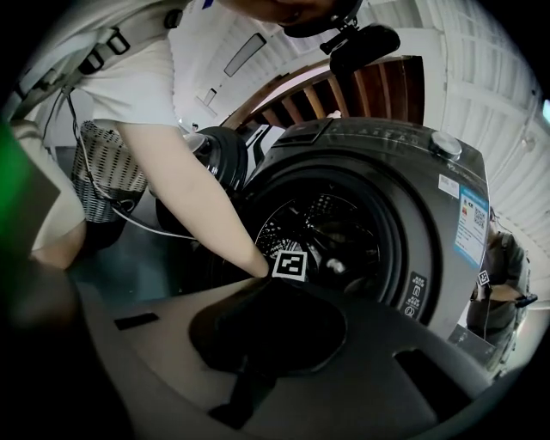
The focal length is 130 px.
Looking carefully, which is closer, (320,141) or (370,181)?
(370,181)

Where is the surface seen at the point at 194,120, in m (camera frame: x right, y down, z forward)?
(-2.981, -3.510, 3.682)

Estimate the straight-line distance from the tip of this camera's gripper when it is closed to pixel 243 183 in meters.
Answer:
0.339

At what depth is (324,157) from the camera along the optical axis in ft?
0.876

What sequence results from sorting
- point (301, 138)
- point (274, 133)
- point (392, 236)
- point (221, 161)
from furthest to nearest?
point (274, 133) > point (221, 161) > point (301, 138) > point (392, 236)

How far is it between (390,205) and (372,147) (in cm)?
12.3

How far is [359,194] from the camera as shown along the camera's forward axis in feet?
0.639

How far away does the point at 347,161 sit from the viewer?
22.6 centimetres

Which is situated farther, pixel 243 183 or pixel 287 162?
pixel 243 183

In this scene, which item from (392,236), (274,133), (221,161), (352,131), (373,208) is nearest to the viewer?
(392,236)

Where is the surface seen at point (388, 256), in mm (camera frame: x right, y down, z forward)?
(151, 55, 135)

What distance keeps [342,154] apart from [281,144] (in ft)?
0.732

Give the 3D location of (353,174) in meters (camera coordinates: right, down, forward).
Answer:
(0.146, -0.075, 0.212)

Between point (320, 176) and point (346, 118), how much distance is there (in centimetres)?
20.3

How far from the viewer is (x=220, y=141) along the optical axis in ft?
1.325

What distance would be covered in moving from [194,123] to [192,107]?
2.268ft

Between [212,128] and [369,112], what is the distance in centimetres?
175.0

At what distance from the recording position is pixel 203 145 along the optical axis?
0.354 metres

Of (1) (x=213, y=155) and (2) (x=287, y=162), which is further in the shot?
(1) (x=213, y=155)

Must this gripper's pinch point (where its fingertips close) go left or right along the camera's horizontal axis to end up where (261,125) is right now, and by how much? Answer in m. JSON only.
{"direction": "left", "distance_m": 0.088}

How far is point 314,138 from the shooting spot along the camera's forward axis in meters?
0.302

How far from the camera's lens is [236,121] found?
4.578 feet

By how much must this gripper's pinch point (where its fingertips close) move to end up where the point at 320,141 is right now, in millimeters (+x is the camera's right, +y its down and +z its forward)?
(121, -236, 177)

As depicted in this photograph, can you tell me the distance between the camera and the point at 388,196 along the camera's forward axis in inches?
6.23

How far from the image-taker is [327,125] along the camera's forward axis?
296mm

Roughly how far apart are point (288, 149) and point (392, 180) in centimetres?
28.0
